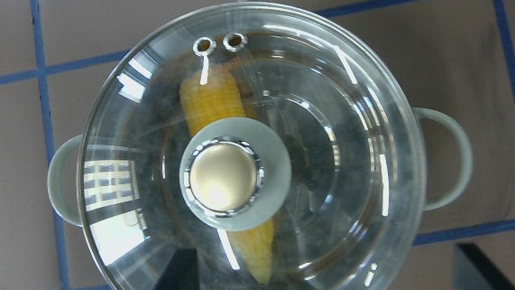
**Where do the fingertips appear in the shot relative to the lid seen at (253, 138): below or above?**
below

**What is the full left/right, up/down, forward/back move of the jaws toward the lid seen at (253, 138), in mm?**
35 left, 27 up, 95 forward

